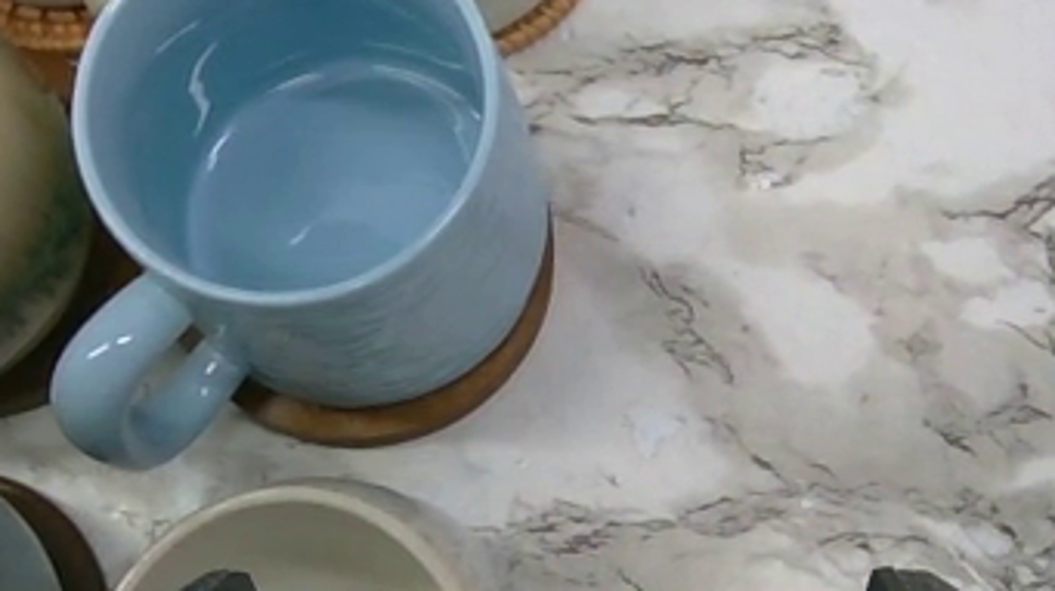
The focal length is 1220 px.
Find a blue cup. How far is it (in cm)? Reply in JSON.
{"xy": [304, 150], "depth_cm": 33.6}
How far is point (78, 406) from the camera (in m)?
0.260
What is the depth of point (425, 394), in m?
0.329
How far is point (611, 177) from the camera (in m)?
0.358
